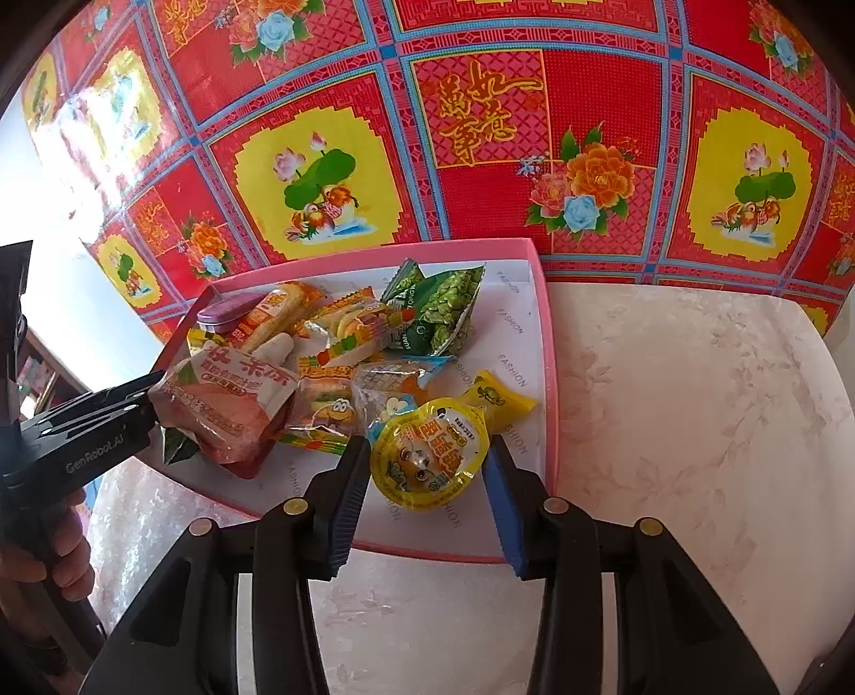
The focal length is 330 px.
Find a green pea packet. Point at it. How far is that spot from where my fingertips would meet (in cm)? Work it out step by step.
Where the fingertips would meet: at (431, 448), depth ≈ 12.9 cm
Green pea packet: at (443, 298), depth ≈ 16.6 cm
Forward = object depth − fingertip depth = 16.6 − 12.9 = 3.7 cm
Right of the fingertips ≈ 0.7 cm
Down from the fingertips ≈ -6.7 cm
Distance = √(forward² + right² + down²) = √(3.7² + 0.7² + (-6.7)²) = 7.7 cm
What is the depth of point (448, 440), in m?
0.113
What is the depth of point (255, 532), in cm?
6.2
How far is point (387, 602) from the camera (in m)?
0.109
